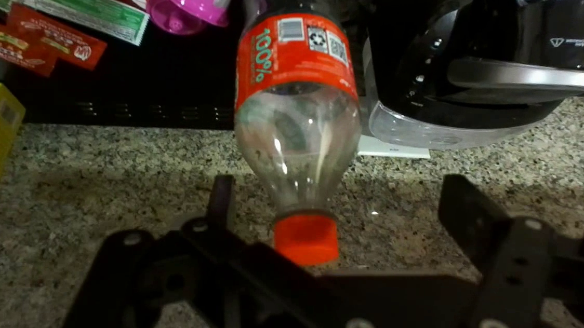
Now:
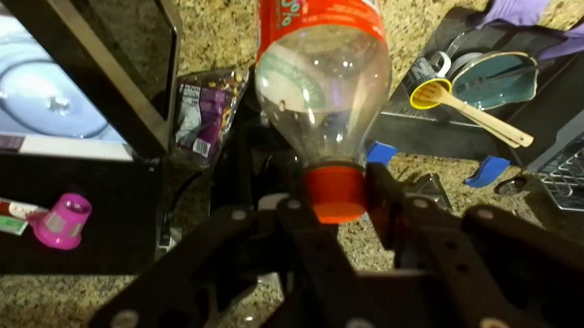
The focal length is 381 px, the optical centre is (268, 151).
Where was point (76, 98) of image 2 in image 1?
out of view
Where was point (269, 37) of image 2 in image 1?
moved
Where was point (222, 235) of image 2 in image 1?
on the gripper
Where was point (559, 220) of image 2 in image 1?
out of view
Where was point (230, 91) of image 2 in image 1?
out of view
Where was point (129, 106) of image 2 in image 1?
out of view
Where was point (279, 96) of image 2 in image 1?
moved
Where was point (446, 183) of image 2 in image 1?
out of view
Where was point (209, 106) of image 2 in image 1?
out of view
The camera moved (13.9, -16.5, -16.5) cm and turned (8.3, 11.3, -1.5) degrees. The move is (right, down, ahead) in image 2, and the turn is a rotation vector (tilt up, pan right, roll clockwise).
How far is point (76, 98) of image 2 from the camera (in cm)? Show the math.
Same point in image 1: out of view, so can't triangulate
Depth by eye ≈ 64.1 cm
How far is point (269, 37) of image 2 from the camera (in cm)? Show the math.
Same point in image 1: it moved, so can't triangulate
Depth by eye ≈ 17.6 cm
